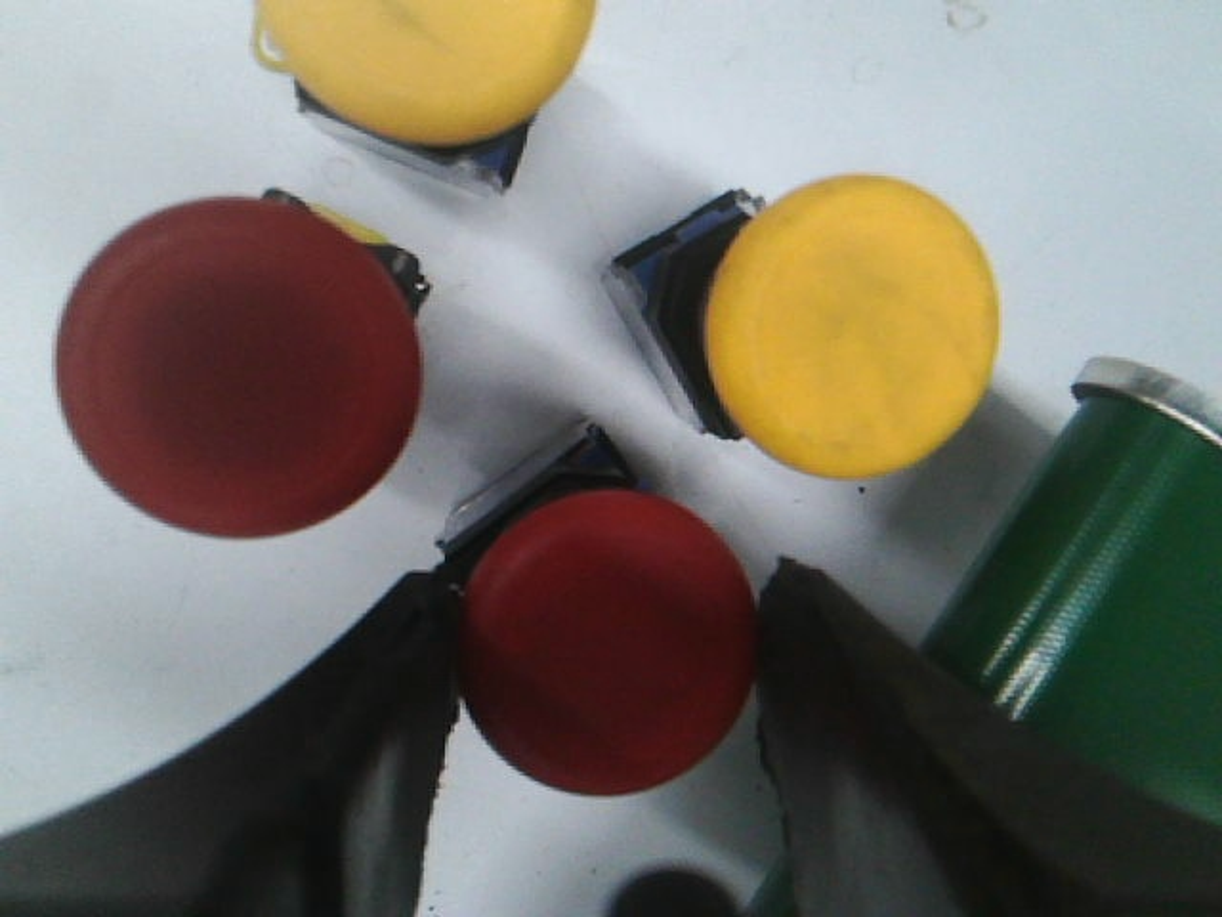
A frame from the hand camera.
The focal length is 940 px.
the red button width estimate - 4 centimetres
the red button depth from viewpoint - 11 centimetres
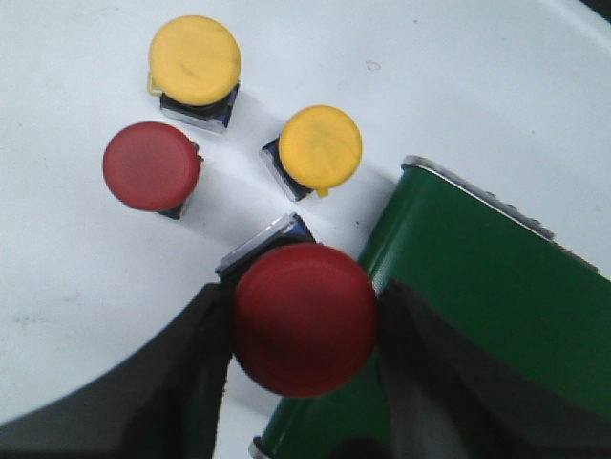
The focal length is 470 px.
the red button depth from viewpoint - 11 centimetres
